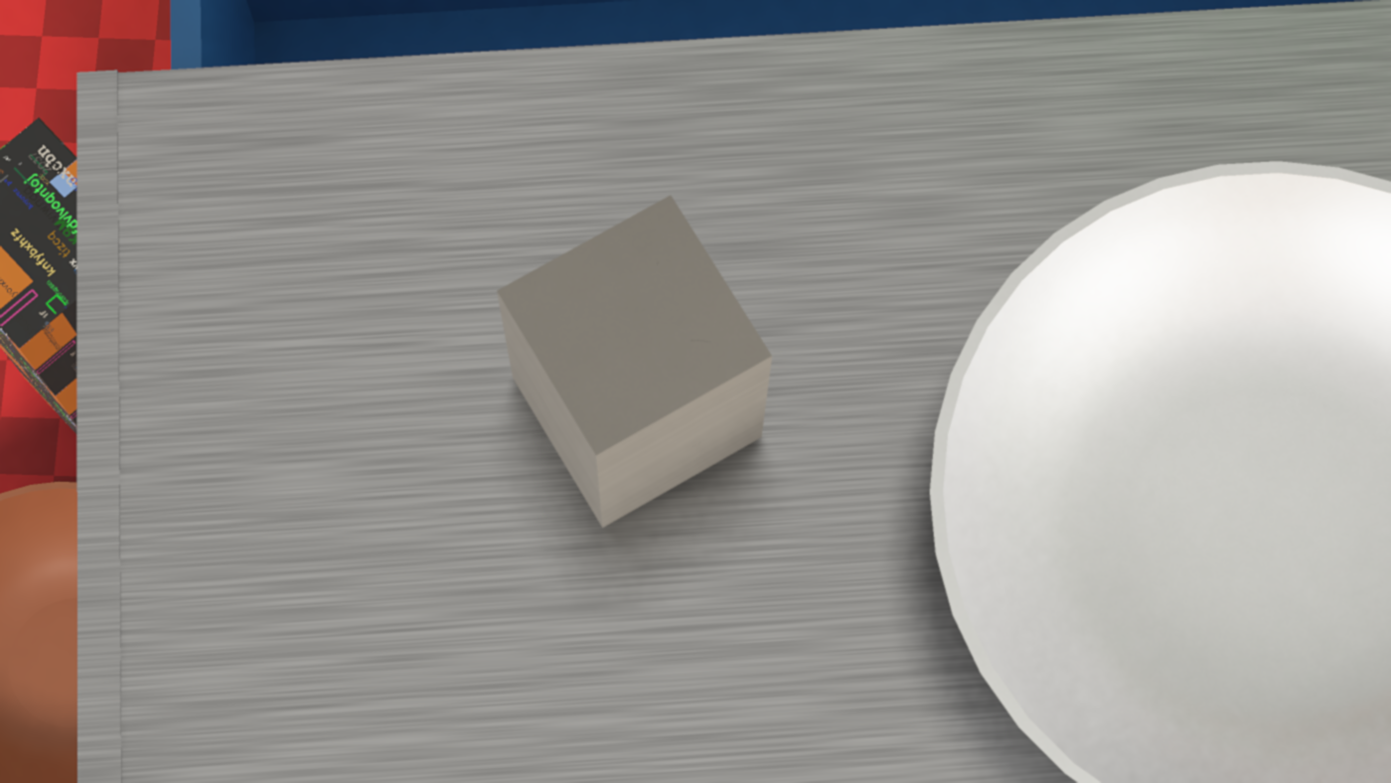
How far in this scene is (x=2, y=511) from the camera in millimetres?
1186

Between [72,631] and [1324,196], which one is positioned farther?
[72,631]

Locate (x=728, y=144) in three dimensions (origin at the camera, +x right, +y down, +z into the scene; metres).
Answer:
(0.008, -0.061, 0.660)

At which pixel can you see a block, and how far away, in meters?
(636, 360), 0.576 meters

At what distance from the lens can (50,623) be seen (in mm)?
1207

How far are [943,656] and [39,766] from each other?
0.66 meters

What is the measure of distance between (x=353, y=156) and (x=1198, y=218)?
206 millimetres

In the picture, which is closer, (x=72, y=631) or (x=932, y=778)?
(x=932, y=778)

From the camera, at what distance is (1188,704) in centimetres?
61.6

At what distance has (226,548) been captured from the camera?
62.9cm

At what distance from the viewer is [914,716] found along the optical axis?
0.62 metres

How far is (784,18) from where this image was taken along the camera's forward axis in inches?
32.37

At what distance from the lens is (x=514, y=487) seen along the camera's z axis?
0.63 meters

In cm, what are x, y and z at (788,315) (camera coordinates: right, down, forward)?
(2.3, -1.8, 64.8)

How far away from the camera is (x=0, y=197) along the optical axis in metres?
1.05

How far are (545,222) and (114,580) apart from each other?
135 millimetres

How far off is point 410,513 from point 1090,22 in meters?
0.21
